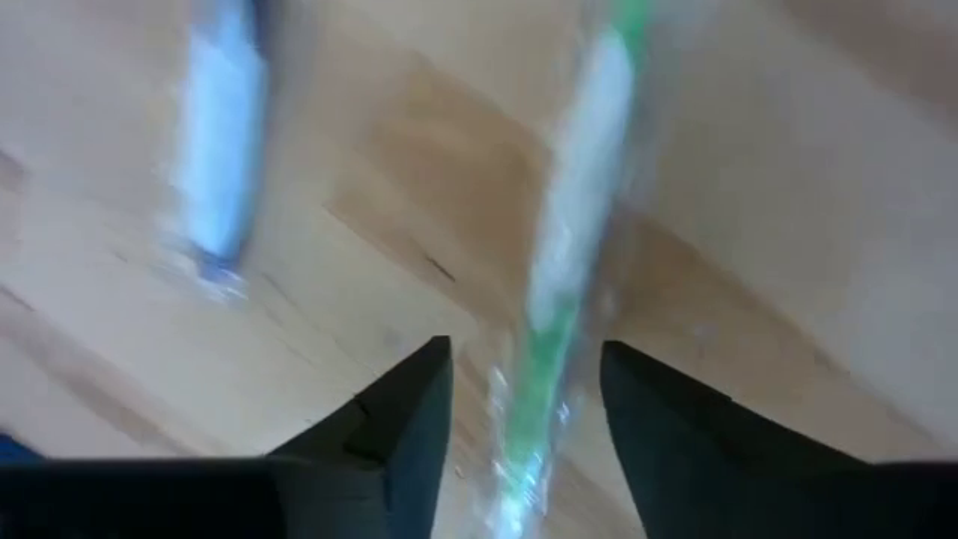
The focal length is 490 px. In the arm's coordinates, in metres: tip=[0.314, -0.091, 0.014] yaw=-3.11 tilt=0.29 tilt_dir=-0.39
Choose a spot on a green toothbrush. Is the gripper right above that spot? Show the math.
Green toothbrush: pixel (577, 238)
Spot straight below the gripper: (533, 346)
Gap right in the picture ≈ 0.010 m
Gap up in the picture ≈ 0.027 m
Picture right, in the arm's axes = (cos(yaw), sin(yaw)) = (cos(-3.11), sin(-3.11)) = (-1.000, -0.032)
Picture up, in the arm's axes = (-sin(yaw), cos(yaw)) = (0.032, -1.000)
Move = gap right * picture right + gap up * picture up = 0.010 * (-1.000, -0.032) + 0.027 * (0.032, -1.000) = (-0.009, -0.027) m
Target = tip + move = (0.314, -0.091) + (-0.009, -0.027) = (0.305, -0.118) m
Distance to move = sqrt((-0.009)^2 + (-0.027)^2) = 0.028 m
Lined up (within 0.02 m)? 0.028 >= 0.02, so no
